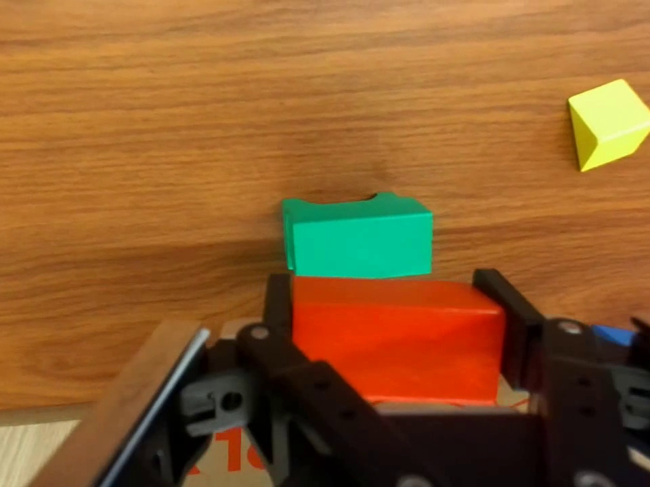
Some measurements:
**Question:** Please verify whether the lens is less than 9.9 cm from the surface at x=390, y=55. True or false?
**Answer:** false

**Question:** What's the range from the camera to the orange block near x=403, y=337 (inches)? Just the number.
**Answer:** 5.6

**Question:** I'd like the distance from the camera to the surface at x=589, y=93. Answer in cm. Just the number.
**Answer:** 25.5

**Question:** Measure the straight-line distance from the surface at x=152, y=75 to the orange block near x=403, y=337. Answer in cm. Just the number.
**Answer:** 17.5

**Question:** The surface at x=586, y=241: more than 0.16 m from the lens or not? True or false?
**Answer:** true

